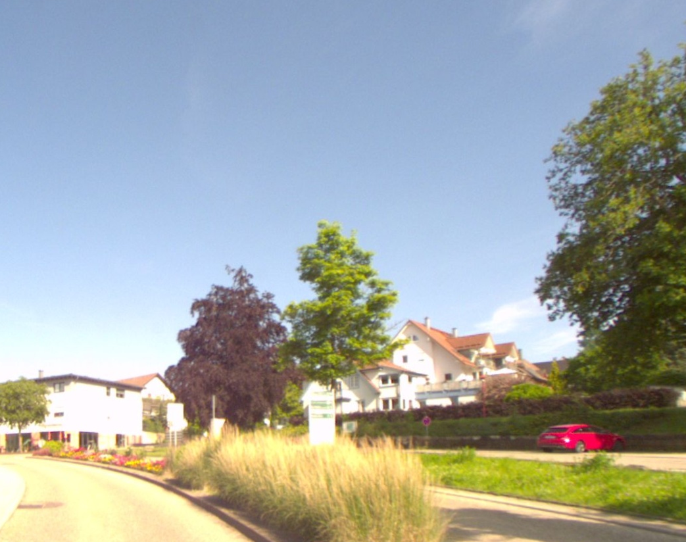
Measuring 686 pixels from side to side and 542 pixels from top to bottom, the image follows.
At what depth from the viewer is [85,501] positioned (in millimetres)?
11724

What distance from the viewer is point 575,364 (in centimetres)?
8796

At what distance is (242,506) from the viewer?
9.08 m

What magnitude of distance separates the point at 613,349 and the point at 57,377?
53.0 meters

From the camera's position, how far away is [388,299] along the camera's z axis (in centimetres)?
2574

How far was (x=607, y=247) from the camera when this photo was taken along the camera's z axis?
128 feet

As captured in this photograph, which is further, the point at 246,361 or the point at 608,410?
the point at 246,361

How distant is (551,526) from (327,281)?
17.5 metres

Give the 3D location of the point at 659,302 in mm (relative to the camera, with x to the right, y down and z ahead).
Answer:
(13832, 2067, 34856)

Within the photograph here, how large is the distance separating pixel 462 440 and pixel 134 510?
3646 centimetres

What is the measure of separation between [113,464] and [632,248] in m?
29.0

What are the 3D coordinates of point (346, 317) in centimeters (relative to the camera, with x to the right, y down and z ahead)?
(-1, 202, 2811)

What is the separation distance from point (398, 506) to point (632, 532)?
503 centimetres

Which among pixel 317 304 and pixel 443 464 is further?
pixel 317 304

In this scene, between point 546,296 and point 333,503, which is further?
point 546,296

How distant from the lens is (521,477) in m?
13.6

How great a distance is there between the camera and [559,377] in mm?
86293

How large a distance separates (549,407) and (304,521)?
2035 inches

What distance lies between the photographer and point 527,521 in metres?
10.5

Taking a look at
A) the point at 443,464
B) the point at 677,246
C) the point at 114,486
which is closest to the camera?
the point at 114,486

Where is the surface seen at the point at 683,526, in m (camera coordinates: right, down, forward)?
(4.35, 3.49, 9.29)

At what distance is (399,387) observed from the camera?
2635 inches

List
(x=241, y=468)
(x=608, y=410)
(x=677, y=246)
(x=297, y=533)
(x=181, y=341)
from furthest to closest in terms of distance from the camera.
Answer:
1. (x=181, y=341)
2. (x=608, y=410)
3. (x=677, y=246)
4. (x=241, y=468)
5. (x=297, y=533)
